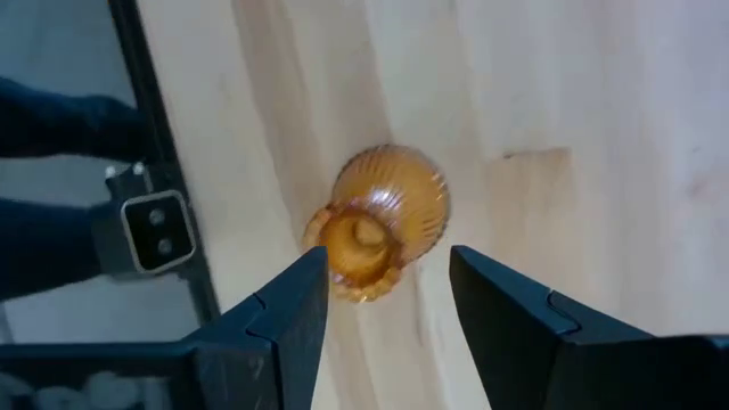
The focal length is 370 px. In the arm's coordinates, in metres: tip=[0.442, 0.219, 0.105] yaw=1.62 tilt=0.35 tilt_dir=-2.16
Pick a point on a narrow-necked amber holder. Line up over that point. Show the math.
Narrow-necked amber holder: at (378, 226)
Where the gripper would land: (427, 216)
Offset right in the image ≈ -0.011 m
Offset up in the image ≈ 0.006 m (as if seen from straight overhead; perspective puts the point's pixel below the landing spot)
Image right, in the arm's axes = (cos(yaw), sin(yaw)) = (cos(1.62), sin(1.62)) = (-0.049, 0.999)
Image up, in the arm's axes = (-sin(yaw), cos(yaw)) = (-0.999, -0.049)
Move = offset right × image right + offset up × image up = -0.011 × (-0.049, 0.999) + 0.006 × (-0.999, -0.049) = (-0.005, -0.011) m
Goal = tip + move = (0.442, 0.219) + (-0.005, -0.011) = (0.437, 0.208) m
Distance to move = √((-0.005)² + (-0.011)²) = 0.012 m
Already lined up (within 0.02 m)? 0.012 < 0.02, so yes
